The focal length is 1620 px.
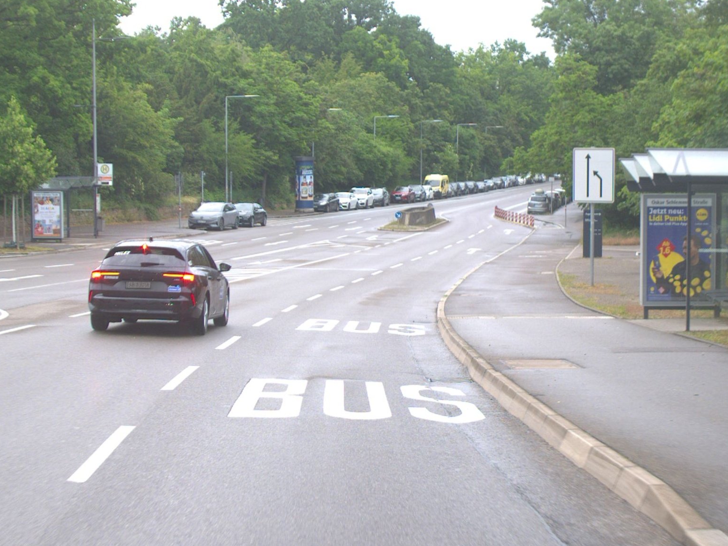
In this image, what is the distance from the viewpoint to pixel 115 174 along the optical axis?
252ft

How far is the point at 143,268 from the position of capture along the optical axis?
76.1 ft

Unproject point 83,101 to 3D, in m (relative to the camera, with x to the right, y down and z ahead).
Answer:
(-13.32, -8.08, 76.76)

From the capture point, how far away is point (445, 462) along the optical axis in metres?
11.1

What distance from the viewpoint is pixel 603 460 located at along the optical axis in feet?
34.5

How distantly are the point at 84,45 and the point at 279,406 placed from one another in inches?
2557

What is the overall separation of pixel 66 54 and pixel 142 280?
57.1 m

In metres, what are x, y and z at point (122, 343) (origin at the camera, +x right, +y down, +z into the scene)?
(-3.21, 0.93, 21.49)

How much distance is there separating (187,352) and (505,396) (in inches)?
223

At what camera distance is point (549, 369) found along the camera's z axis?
56.7 ft

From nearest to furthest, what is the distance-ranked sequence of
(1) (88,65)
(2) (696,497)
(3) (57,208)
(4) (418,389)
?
(2) (696,497) < (4) (418,389) < (3) (57,208) < (1) (88,65)

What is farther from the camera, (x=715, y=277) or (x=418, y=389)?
(x=715, y=277)

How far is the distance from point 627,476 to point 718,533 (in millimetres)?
1896

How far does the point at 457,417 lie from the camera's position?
557 inches

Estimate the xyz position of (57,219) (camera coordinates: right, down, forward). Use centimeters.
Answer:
(-1332, -232, 7017)

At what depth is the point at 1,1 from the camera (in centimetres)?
7547

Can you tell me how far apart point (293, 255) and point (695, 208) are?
124ft

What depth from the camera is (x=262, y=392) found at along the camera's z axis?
15823 millimetres

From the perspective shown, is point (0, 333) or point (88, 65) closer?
point (0, 333)

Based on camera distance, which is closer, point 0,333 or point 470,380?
point 470,380

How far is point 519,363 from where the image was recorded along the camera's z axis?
18184 mm

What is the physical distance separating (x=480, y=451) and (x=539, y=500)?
2.39 metres

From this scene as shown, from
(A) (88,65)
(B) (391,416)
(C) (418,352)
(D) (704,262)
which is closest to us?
(B) (391,416)
